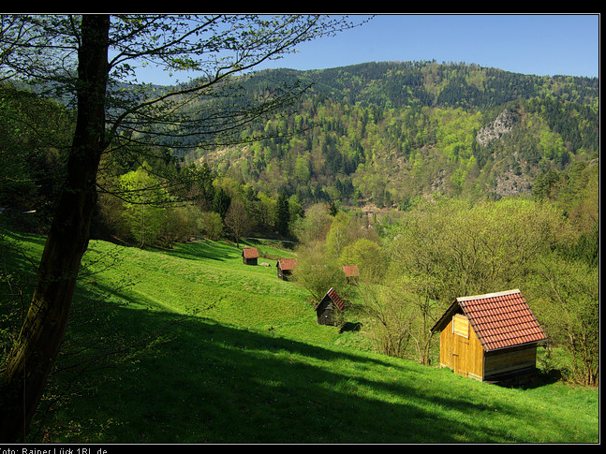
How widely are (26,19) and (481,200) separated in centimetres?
3605

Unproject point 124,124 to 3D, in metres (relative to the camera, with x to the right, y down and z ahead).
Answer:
(-2.40, -1.37, 5.34)

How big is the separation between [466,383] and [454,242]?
45.2 ft

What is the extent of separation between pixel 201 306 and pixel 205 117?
26.5 m

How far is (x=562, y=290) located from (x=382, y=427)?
16.7m

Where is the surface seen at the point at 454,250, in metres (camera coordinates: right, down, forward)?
(10.42, 1.61, 27.56)

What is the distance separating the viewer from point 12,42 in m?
5.19

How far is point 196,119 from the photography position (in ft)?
18.1

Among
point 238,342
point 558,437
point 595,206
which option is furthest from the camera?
point 595,206

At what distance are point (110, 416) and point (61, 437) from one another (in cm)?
150

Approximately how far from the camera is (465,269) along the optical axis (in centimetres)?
2668

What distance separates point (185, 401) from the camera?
8.80m

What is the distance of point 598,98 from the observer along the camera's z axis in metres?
6.04

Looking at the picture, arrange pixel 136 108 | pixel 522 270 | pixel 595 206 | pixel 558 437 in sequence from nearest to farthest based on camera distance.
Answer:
pixel 136 108 → pixel 558 437 → pixel 522 270 → pixel 595 206

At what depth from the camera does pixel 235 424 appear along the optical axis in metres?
8.00

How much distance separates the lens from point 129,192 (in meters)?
5.53

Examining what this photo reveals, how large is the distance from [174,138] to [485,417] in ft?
34.7

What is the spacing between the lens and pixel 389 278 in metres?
28.5

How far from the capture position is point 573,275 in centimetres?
2020

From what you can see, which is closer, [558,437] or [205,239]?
[558,437]

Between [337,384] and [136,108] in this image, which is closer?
[136,108]

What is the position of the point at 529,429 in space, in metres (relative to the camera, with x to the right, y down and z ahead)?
(5.93, 5.30, 10.50)
